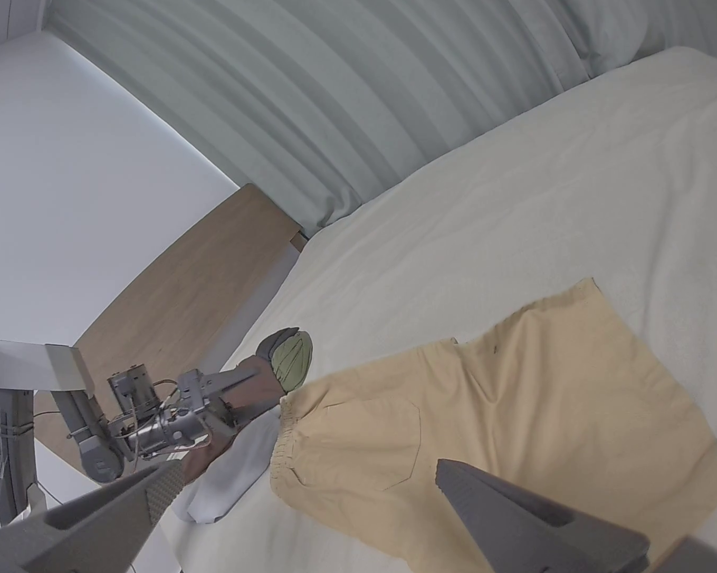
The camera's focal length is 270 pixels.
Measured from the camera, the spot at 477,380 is 26.3 centimeters away.
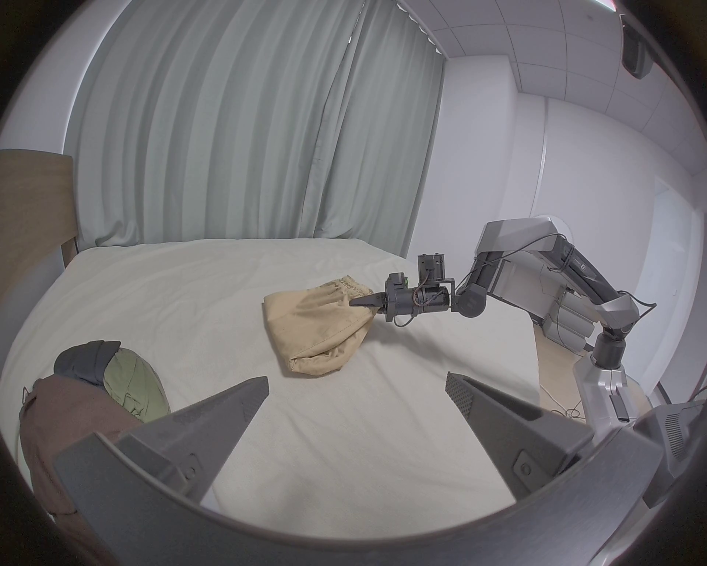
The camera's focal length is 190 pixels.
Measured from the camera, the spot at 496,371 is 39.6 centimeters away.
